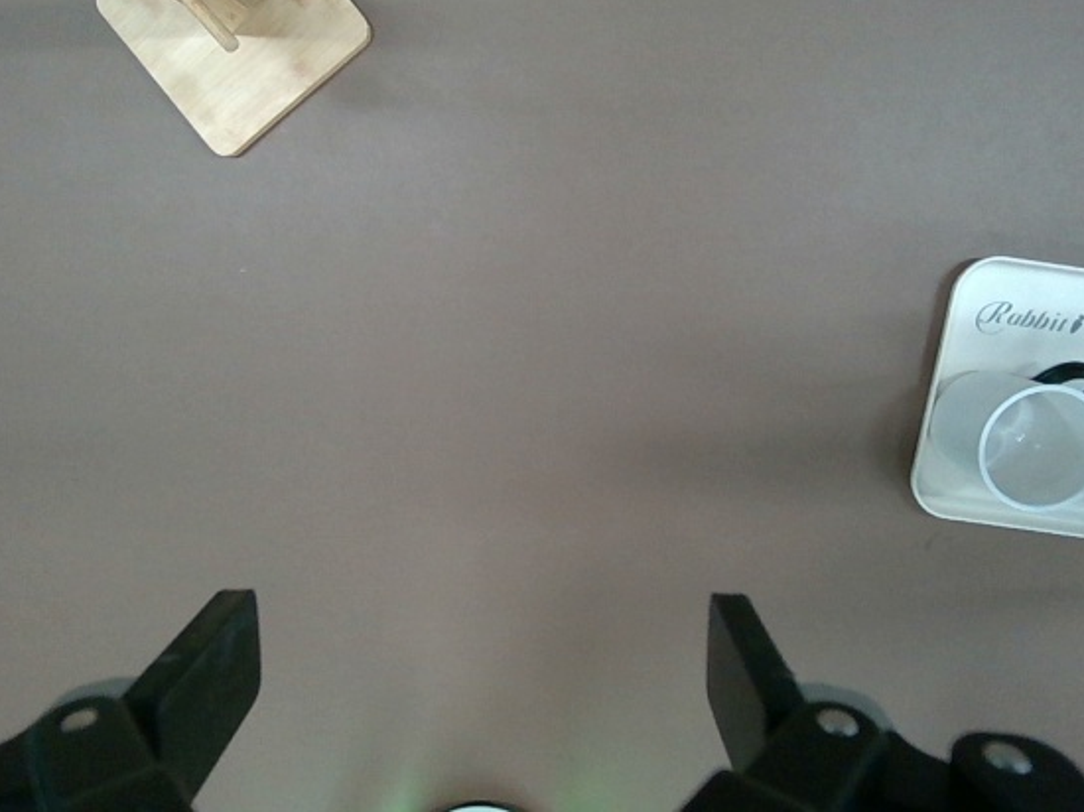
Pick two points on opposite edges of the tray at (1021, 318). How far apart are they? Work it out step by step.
True size: about 22.1 cm
Opposite edges: (1029, 528), (1066, 267)
Size in pixels = sqrt((1066 - 1029)^2 + (528 - 267)^2) = 264 px
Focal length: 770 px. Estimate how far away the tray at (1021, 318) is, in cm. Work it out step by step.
Depth = focal length * true size / size in pixels = 770 * 22.1 / 264 = 64.5 cm
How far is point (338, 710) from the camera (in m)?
0.69
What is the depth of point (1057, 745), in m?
0.67
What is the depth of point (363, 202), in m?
0.62
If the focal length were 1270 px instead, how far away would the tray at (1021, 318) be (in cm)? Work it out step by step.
Depth = focal length * true size / size in pixels = 1270 * 22.1 / 264 = 106.3 cm
